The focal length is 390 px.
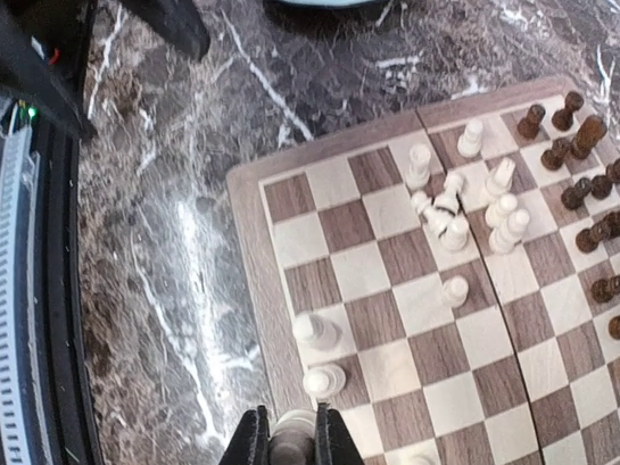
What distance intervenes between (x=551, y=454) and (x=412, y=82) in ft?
0.95

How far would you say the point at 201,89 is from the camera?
0.34 meters

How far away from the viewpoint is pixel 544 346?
19.6cm

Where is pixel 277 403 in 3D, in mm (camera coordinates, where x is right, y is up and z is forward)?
(-19, -100, 213)

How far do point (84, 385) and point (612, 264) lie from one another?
0.39 m

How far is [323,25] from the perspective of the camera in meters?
0.34

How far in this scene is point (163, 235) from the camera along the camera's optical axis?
291mm

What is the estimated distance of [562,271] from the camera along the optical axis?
20.8 centimetres

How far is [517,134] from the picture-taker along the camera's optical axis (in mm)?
243

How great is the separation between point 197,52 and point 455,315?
0.19 metres

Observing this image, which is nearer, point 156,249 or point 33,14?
point 33,14

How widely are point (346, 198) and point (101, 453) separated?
26.6 cm

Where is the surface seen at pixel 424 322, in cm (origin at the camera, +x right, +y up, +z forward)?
(6.6, -5.2, 21.4)

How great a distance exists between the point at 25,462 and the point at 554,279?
0.44 metres

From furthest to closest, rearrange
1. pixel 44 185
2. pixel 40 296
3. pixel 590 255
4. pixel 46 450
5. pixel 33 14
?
pixel 44 185, pixel 40 296, pixel 46 450, pixel 590 255, pixel 33 14

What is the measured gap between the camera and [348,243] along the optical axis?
0.782 feet

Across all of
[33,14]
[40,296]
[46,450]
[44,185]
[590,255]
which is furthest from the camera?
[44,185]

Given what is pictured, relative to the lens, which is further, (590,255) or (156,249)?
(156,249)

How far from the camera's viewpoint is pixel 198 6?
1.283 feet

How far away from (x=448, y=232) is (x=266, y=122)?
0.580 feet

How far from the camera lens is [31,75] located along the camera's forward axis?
0.09 meters

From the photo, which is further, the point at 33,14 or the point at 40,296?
the point at 40,296

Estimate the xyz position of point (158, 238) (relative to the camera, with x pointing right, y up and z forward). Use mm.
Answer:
(-119, -5, 291)
